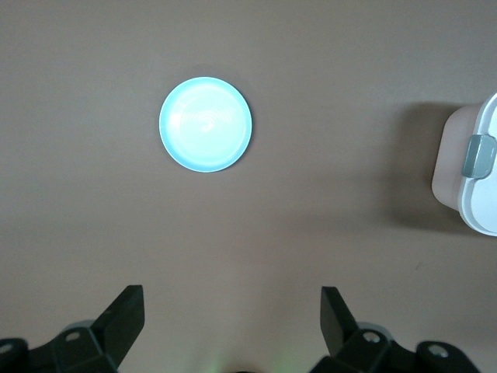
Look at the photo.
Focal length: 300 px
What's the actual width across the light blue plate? Something like 7.2 inches.
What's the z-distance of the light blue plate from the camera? The depth is 23.7 inches.
